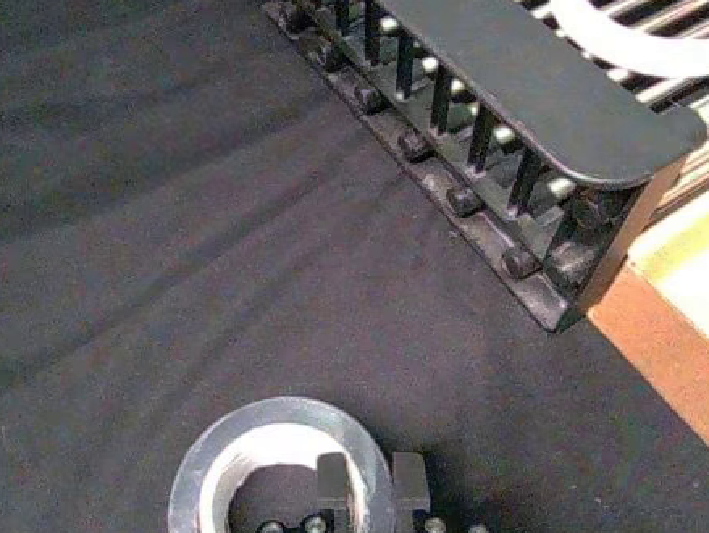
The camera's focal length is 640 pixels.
> How far does the camera sit from the spot at pixel (191,99)? (in cm) Answer in JSON.
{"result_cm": 28.2}
> Tell me how far it is between the spot at pixel (567,157) and the spot at pixel (97,307). (in cm) Answer in JSON.
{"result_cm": 16.8}
> Along the optical axis, what's the offset from the spot at pixel (567,157) to the spot at pixel (511,496)? (in cm) Answer in JSON.
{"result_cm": 4.4}
